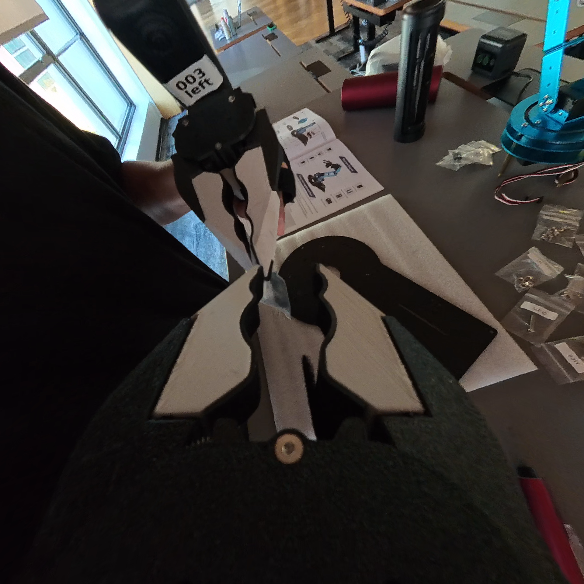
Question: what depth is the surface at (124, 70) at
Answer: 140.4 inches

Question: In this picture, how far from the camera is the surface at (72, 310)?
Answer: 7.7 inches

Question: For this image, determine the depth of the surface at (401, 382).
Answer: 2.7 inches

Question: So which is further, the surface at (387, 46) or the surface at (382, 323)?
Answer: the surface at (387, 46)

